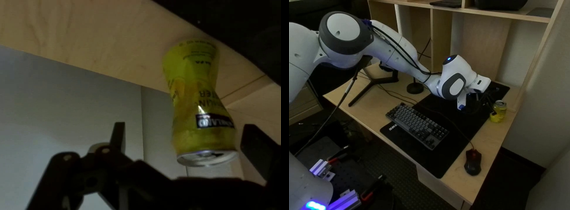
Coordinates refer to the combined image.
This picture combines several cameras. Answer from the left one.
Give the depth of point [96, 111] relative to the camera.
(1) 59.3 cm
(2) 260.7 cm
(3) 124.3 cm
1
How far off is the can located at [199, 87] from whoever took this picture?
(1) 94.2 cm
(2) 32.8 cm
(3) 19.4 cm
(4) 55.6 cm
3
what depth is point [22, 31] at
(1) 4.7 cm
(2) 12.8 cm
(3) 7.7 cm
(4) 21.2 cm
4
